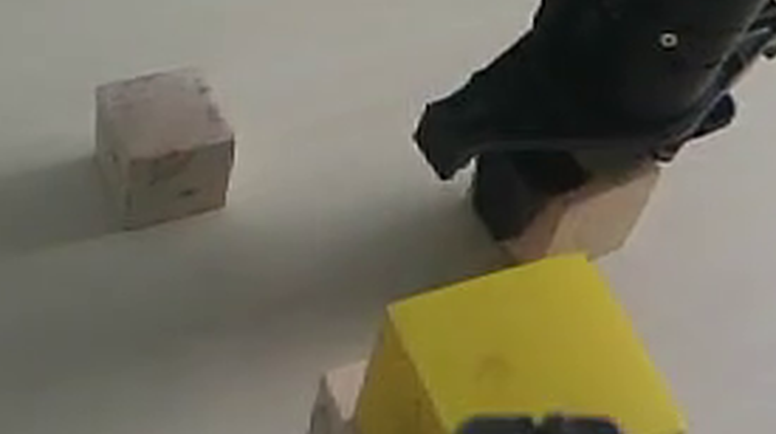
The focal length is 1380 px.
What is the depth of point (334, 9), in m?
0.626
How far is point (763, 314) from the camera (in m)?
0.570
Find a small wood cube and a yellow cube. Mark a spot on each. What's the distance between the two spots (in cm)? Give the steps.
Small wood cube: at (162, 131), depth: about 50.5 cm
Yellow cube: at (537, 342), depth: about 36.4 cm
Gap across the image: about 14.8 cm
Depth gap = 50.5 - 36.4 = 14.1 cm
Total distance = sqrt(gap across the image^2 + depth gap^2) = sqrt(14.8^2 + 14.1^2) = 20.4 cm
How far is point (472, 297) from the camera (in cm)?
36.8
